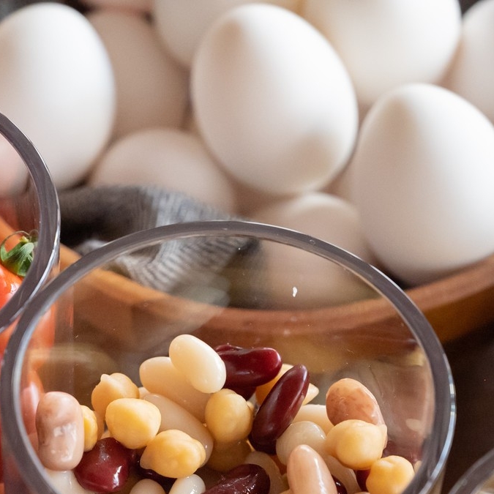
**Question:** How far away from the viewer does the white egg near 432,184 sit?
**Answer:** It's 47.4 centimeters away.

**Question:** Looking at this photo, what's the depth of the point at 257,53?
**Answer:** The camera is 49.1 centimeters from the point at 257,53.

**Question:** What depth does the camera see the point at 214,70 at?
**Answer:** Looks like 49.8 centimeters.

